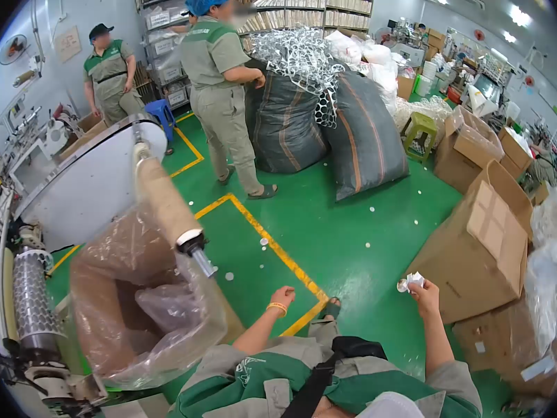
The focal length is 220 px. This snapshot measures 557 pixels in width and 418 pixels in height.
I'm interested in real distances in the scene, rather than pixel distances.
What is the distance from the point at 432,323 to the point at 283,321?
102.5 cm

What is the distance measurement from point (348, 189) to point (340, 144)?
16.38 inches

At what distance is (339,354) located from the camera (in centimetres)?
30.5

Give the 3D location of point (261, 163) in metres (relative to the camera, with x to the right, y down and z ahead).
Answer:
(-0.145, -0.383, 1.803)

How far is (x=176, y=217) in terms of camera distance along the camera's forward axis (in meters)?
0.474

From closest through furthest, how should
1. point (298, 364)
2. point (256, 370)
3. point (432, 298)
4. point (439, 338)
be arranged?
1. point (256, 370)
2. point (298, 364)
3. point (439, 338)
4. point (432, 298)

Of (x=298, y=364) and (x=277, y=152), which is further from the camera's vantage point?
(x=277, y=152)

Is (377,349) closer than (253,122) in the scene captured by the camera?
Yes

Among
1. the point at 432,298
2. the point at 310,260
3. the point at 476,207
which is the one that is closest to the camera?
the point at 432,298

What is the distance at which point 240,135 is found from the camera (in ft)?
4.029

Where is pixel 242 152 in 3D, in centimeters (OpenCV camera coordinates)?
(-22.4, -34.6, 127.9)

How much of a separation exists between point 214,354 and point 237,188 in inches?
60.81

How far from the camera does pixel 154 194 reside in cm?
50.9

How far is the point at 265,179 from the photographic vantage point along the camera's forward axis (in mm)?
1773

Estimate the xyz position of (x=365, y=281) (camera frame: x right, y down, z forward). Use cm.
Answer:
(58.5, 49.4, 131.4)

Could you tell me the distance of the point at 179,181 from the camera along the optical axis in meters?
1.807

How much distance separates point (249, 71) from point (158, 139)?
541 millimetres

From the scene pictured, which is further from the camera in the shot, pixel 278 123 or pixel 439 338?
pixel 278 123

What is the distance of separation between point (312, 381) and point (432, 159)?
276.2 cm

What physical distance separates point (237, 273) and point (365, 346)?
1.127m

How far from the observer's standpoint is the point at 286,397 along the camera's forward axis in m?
0.152

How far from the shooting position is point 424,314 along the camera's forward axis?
0.368m

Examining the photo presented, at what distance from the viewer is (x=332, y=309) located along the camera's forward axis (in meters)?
1.139
